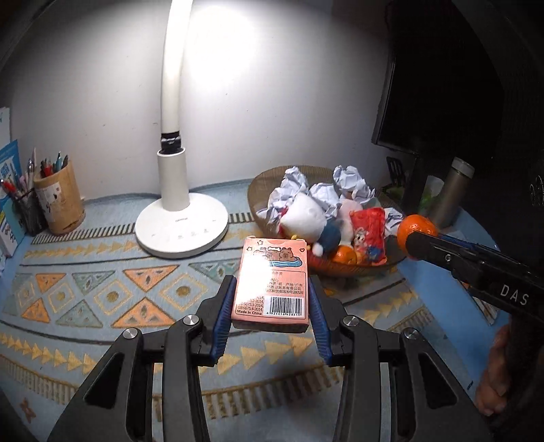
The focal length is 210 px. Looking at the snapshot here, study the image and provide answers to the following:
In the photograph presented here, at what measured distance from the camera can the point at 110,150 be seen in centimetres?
29.1

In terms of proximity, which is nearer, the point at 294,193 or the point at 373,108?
the point at 294,193

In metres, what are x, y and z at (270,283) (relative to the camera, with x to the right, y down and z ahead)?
(0.000, 0.028, 0.103)

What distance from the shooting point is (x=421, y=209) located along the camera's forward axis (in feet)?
1.50

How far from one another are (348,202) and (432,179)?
14.81 inches

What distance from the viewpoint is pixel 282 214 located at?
261 millimetres

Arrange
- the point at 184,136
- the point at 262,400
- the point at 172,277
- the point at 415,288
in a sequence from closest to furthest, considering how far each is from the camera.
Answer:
the point at 262,400 → the point at 172,277 → the point at 415,288 → the point at 184,136

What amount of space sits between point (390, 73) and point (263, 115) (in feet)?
0.84

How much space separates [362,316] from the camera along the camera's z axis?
0.23 metres

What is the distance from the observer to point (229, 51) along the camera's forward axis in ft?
0.84

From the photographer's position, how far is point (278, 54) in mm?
282

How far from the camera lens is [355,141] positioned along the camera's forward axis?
44.1cm

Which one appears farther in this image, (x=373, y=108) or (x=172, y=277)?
(x=373, y=108)

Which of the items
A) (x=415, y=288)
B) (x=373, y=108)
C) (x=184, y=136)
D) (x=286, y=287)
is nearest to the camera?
(x=286, y=287)

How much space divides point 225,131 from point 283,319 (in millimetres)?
352

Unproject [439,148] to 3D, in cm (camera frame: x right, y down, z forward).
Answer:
(40.9, -18.8, 35.2)

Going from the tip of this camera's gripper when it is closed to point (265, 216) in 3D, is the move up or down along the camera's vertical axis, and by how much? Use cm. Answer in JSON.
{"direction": "up", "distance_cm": 4.9}

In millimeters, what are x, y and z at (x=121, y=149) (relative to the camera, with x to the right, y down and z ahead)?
(-278, -144, 299)

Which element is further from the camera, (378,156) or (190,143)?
(378,156)

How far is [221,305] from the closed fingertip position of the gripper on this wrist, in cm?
4.8

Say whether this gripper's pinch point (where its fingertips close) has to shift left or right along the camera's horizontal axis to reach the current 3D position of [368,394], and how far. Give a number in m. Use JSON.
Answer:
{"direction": "right", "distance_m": 0.028}

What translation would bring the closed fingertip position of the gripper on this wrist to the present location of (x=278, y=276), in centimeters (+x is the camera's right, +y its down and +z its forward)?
(0.5, -0.9, -2.5)

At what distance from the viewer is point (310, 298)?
0.325 feet

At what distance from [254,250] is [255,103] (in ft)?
1.05

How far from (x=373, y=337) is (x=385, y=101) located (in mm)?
387

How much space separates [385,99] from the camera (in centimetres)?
28.3

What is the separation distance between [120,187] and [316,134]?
0.42 m
